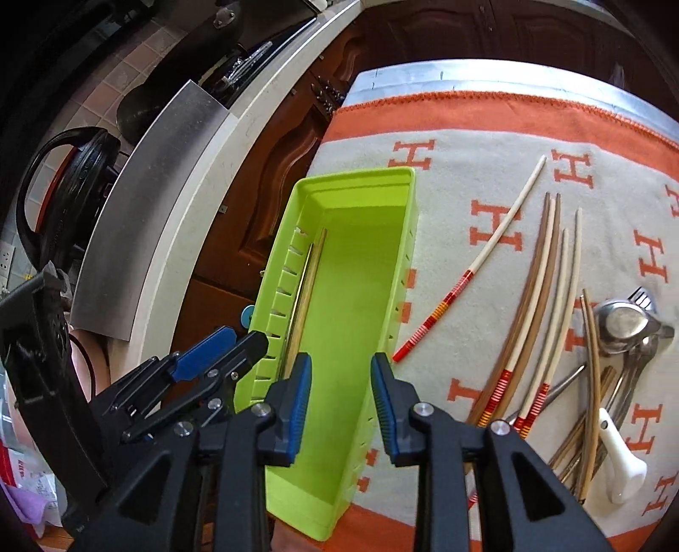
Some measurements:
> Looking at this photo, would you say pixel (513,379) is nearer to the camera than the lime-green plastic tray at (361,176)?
yes
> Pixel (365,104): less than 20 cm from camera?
no
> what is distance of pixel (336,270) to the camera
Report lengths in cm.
24.0 cm
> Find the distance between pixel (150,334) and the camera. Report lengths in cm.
22.5 cm
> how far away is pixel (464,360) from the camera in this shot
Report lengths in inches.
6.7 in
